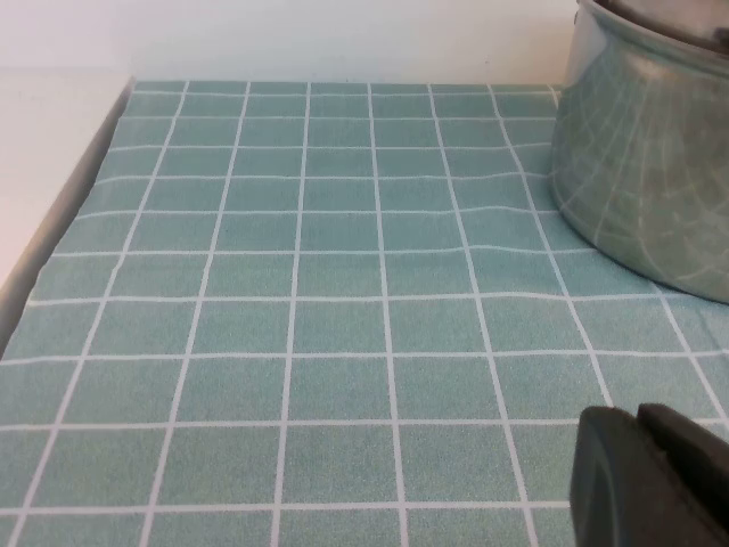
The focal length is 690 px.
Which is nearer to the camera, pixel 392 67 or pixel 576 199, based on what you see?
pixel 576 199

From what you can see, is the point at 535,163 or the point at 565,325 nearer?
the point at 565,325

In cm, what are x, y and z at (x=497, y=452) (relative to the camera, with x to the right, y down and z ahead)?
(5.9, 7.3, 29.7)

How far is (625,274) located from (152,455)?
26.9cm

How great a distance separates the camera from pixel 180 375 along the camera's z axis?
33.0cm

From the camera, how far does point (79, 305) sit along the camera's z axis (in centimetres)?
36.7

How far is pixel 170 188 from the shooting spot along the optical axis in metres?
0.45

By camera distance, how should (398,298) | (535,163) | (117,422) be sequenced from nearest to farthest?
(117,422) < (398,298) < (535,163)

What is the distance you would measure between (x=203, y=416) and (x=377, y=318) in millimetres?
103

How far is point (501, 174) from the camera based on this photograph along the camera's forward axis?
47.3 cm

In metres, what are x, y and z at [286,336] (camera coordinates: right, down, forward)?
(-0.038, 0.028, 0.350)

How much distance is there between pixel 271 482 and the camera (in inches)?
11.24

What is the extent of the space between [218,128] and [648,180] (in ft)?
1.01

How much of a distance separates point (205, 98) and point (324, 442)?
0.35 m

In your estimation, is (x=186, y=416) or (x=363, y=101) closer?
(x=186, y=416)

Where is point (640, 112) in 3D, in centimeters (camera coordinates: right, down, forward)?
(13.8, -8.4, 34.3)

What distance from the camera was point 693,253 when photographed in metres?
0.36

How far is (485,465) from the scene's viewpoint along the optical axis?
0.960 ft

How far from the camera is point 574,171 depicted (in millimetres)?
407

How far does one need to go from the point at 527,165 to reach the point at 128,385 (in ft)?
1.00

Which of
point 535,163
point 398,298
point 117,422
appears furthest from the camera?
point 535,163

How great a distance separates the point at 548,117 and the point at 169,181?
29.1 centimetres

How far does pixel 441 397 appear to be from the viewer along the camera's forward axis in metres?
0.32
